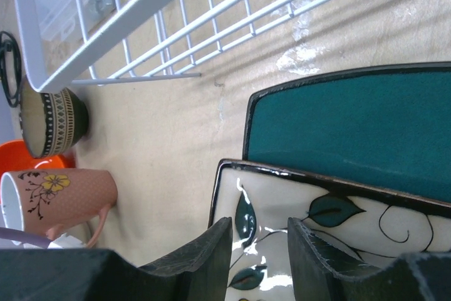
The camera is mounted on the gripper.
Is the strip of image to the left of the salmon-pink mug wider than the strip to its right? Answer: no
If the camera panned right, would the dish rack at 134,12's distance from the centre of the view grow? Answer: yes
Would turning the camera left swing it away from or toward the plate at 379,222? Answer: away from
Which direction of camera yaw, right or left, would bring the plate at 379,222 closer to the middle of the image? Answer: right
